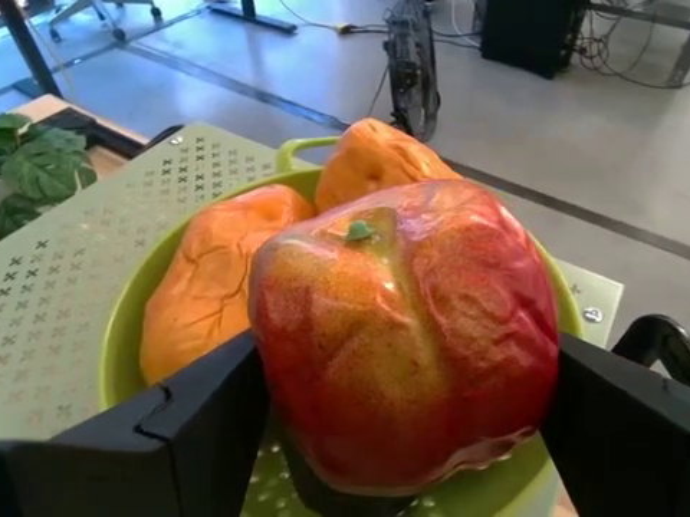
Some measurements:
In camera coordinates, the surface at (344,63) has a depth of 104.4 in.
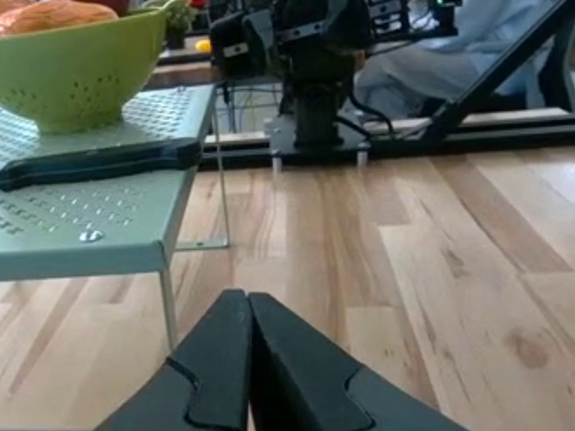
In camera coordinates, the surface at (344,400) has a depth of 2.6 in.
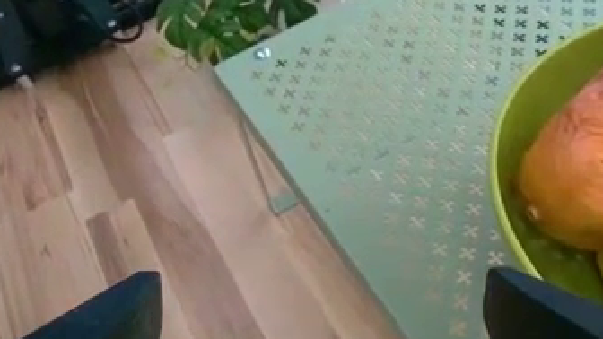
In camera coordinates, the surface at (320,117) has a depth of 12.0 in.
